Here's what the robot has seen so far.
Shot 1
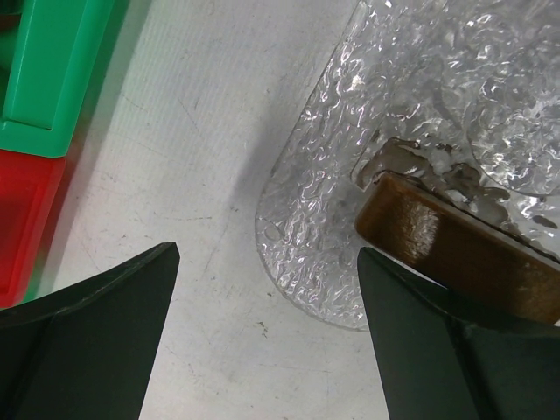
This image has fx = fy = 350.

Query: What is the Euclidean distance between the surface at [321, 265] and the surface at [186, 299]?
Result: around 9.5 cm
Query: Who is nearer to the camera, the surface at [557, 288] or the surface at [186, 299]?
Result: the surface at [557, 288]
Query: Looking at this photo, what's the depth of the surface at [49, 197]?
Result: around 18.9 cm
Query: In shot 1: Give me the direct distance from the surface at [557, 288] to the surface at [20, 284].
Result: around 27.4 cm
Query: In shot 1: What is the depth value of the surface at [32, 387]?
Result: around 6.5 cm
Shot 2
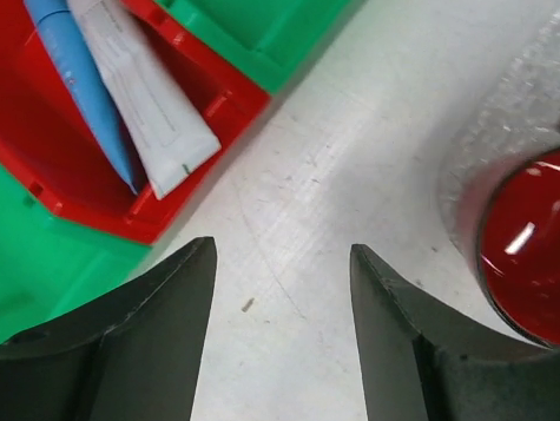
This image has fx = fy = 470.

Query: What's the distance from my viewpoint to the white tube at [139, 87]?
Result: around 26.1 cm
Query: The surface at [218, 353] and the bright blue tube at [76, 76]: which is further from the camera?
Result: the surface at [218, 353]
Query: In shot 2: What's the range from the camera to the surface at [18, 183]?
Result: around 25.5 cm
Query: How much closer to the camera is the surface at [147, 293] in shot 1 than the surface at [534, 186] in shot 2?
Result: 13.6 cm
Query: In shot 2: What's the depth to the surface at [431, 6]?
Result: around 26.5 cm
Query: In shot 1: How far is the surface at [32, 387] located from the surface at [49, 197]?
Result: around 15.4 cm
